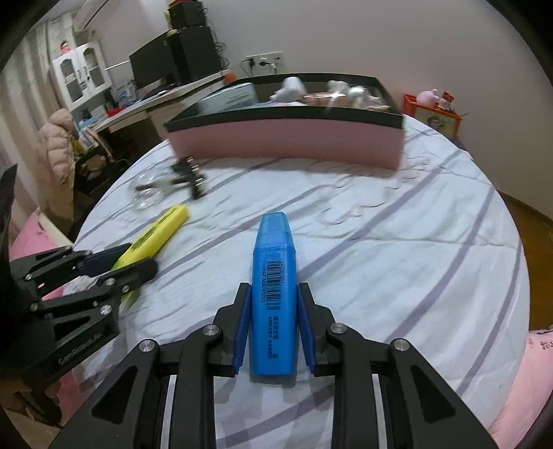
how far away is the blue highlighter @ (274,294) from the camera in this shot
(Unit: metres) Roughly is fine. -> about 0.11 m
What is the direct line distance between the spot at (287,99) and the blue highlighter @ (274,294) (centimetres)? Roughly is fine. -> about 29 cm
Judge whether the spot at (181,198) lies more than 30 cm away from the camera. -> no
